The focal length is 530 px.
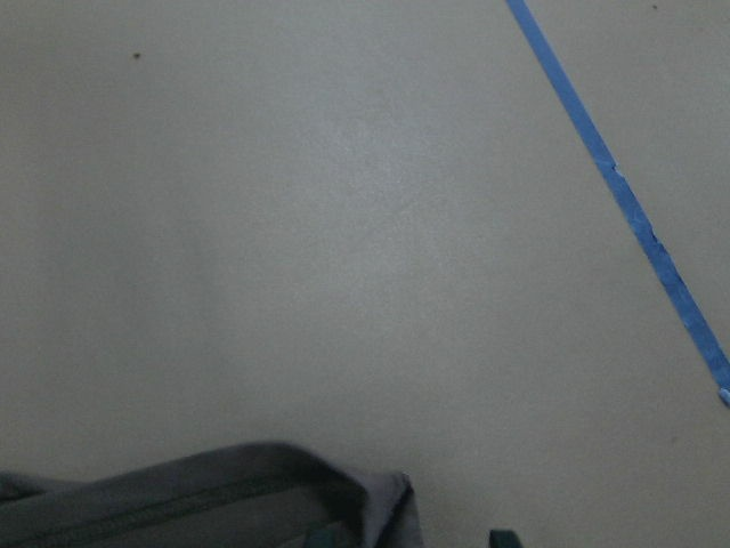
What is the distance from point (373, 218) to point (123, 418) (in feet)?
0.467

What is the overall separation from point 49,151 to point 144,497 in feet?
0.595

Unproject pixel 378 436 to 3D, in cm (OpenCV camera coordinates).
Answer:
(0.5, 6.9, 22.1)

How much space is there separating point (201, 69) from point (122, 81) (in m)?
0.043

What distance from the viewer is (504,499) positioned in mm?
212

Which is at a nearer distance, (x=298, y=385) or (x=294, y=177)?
(x=298, y=385)

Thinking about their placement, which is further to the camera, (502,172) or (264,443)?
(502,172)

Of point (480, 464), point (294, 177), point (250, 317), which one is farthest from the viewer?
point (294, 177)

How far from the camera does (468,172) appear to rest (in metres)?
0.267

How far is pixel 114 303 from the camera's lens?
0.243m

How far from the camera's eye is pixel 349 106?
0.924 feet

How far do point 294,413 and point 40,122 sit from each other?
206 millimetres

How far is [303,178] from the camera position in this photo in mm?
266

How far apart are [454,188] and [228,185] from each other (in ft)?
0.371

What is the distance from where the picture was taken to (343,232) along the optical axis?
0.255m

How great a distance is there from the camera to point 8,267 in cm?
24.9

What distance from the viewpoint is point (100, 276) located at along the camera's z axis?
247 millimetres

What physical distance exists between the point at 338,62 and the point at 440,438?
0.205 meters

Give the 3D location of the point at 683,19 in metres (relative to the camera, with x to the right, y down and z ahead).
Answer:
(0.183, -0.146, 0.303)

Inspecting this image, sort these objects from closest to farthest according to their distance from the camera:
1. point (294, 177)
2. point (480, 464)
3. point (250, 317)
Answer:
point (480, 464) < point (250, 317) < point (294, 177)

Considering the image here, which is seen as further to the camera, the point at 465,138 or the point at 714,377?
the point at 465,138

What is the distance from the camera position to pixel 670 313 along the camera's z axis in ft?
0.786

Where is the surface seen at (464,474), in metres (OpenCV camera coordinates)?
(0.040, 0.082, 0.215)
